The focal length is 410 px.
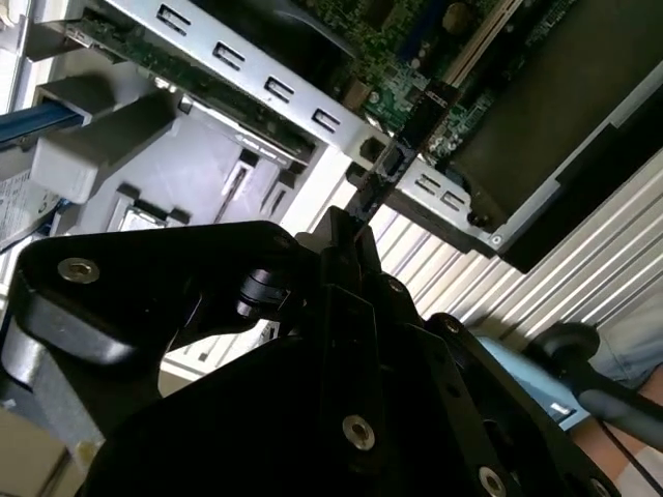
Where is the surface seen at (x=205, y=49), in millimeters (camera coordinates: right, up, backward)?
(-47, 75, -153)

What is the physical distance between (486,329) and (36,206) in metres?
0.44

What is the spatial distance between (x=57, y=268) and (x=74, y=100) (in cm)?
27.6

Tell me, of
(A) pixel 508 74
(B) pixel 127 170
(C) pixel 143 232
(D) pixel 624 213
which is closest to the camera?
(C) pixel 143 232

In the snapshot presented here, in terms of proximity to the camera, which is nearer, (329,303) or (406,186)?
(329,303)

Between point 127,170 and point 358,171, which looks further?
point 127,170

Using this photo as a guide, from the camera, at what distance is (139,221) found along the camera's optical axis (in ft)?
1.17

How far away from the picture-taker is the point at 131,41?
0.25 m

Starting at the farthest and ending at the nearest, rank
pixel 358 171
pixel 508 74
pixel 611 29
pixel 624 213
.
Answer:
pixel 624 213, pixel 508 74, pixel 611 29, pixel 358 171

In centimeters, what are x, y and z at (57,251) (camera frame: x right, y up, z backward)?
(-4.9, -0.1, -7.3)

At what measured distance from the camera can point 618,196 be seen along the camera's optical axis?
0.38m

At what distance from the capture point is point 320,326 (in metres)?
0.09

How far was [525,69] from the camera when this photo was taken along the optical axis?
0.30 meters

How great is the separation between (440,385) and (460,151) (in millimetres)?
287

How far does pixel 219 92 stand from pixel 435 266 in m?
0.26

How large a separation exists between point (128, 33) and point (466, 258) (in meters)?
0.34

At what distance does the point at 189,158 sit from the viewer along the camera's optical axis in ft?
1.12

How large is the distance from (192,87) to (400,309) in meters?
0.21

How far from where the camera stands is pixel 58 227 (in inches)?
13.07

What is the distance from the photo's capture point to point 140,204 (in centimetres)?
36.0

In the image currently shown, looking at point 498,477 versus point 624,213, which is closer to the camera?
point 498,477

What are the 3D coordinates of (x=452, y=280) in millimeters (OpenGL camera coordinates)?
(124, -33, -418)

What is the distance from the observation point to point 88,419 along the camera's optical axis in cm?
6.1
